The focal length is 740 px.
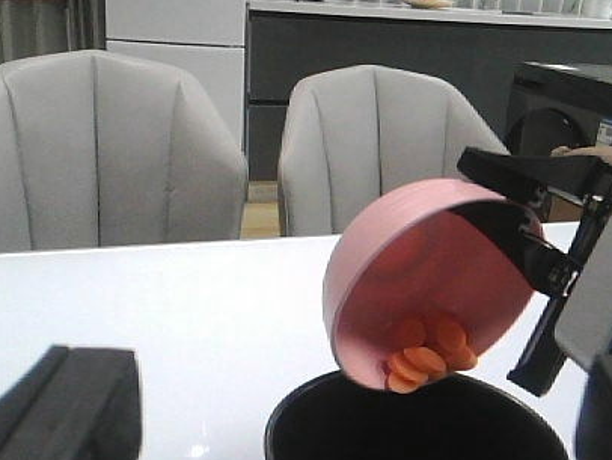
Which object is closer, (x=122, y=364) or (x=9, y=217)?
(x=122, y=364)

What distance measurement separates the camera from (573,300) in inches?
11.55

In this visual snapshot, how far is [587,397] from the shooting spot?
0.10m

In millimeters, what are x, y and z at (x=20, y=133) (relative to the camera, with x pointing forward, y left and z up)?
(1250, 461, 156)

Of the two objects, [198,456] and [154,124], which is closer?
[198,456]

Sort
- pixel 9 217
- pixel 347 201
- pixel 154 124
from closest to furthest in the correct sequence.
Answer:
1. pixel 9 217
2. pixel 154 124
3. pixel 347 201

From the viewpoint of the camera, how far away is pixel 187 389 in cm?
63.0

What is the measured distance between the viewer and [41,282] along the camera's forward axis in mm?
819

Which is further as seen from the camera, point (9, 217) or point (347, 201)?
point (347, 201)

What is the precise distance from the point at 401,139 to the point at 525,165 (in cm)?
113.1

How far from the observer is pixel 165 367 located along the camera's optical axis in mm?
663

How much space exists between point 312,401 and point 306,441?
0.03 meters

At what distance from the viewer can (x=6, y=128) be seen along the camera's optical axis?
1226 millimetres

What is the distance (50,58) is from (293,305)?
0.76m

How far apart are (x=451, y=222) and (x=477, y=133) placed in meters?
1.09

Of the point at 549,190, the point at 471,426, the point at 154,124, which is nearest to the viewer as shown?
the point at 549,190

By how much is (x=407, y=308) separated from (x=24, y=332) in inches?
17.01

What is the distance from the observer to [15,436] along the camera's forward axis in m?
0.09

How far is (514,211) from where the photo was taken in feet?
1.17

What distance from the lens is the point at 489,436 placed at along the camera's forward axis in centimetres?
47.9

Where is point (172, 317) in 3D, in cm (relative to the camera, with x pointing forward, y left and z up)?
(75.6, 13.3, -8.8)

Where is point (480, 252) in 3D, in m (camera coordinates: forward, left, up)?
(0.407, -0.097, -0.013)

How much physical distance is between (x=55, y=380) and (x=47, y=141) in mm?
1249
